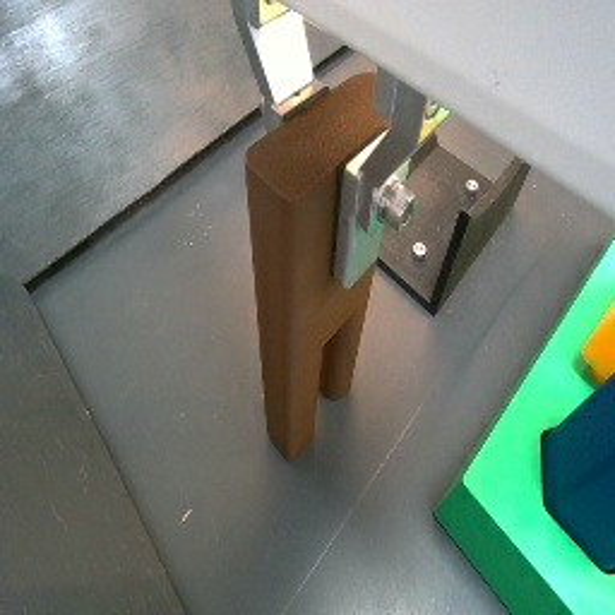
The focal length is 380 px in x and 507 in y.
**Question:** which one is more distant the spot at (323, 335) or the spot at (255, 546)
**Answer:** spot at (255, 546)

**Question:** Please tell me the depth of the spot at (246, 109) as seen from the camera. (Unit: cm)
**Answer:** 35.9

**Question:** The spot at (375, 560) is less than 10 centimeters from camera, true?
**Answer:** No.

